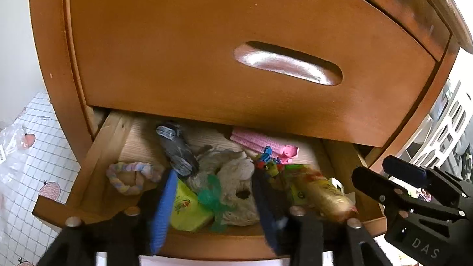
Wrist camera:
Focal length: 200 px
### Which way, left or right, should the grey toy car be dragged across the image to reach the pink clip?
Right

### I'm trying to figure out the layout here. Is the pink clip on the left or the right of the green-yellow packet in the photo?
Right

### Would the robot find the grey toy car narrow enough for its fingers, which open to 70 millimeters? Yes or no?
Yes

### Please state how far the beige cloth @ column 233, row 175 has to travel left/right, up/down and forward/back, in directions relative to the camera, to get to the green-yellow packet @ column 187, row 208.
Left 55 millimeters; down 35 millimeters; back 23 millimeters

### To reach the green-yellow packet, which vertical direction in the picture must the grey toy car travel?
Down

